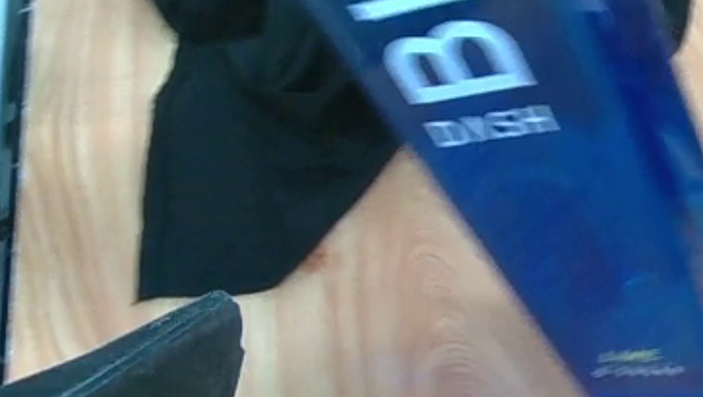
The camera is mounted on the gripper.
| camera-to-point column 316, row 115 distance | 372 mm |
| 3D distance between point column 556, row 150 and point column 61, row 130 | 262 mm |
| point column 233, row 351 or point column 657, row 142 in front | point column 233, row 351 |
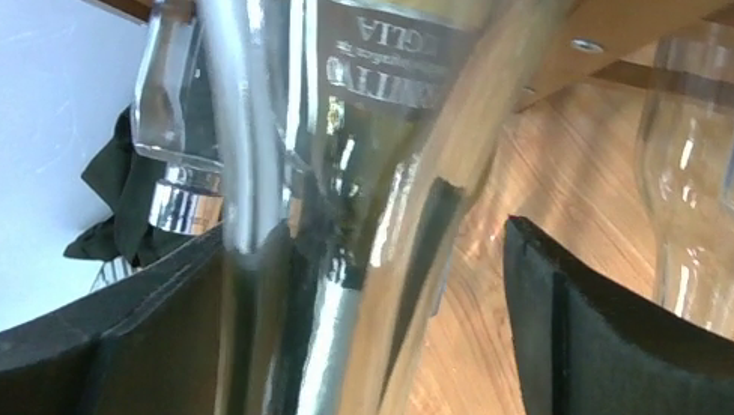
| camera-to-point column 118, row 403 distance | 78 mm |
| 3D distance between point column 307, row 137 and point column 620, row 259 | 241 mm |
| point column 101, row 277 or point column 251, row 130 in front | point column 251, row 130 |
